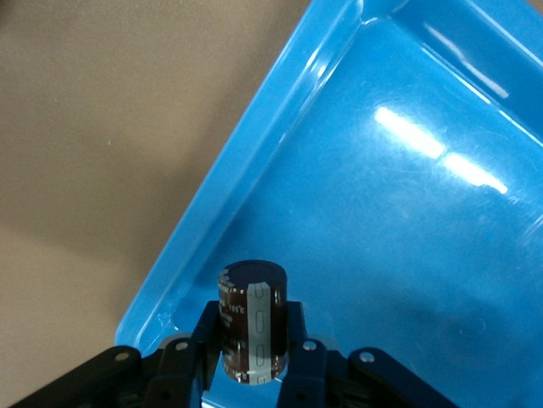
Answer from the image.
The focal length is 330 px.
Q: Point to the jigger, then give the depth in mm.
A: Not found
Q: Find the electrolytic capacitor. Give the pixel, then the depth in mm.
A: (253, 319), 132 millimetres
